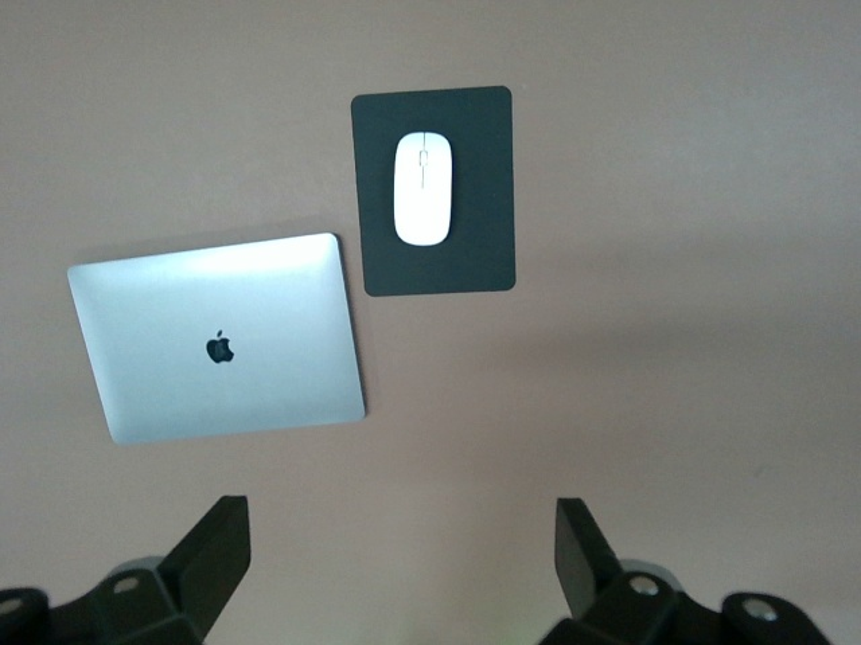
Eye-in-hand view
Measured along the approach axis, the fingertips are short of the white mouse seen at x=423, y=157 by 0.37 metres.
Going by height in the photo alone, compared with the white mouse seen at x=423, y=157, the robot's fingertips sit lower.
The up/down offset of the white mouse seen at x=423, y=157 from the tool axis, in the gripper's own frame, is 0.20 metres up.
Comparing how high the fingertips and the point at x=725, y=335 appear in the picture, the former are lower.
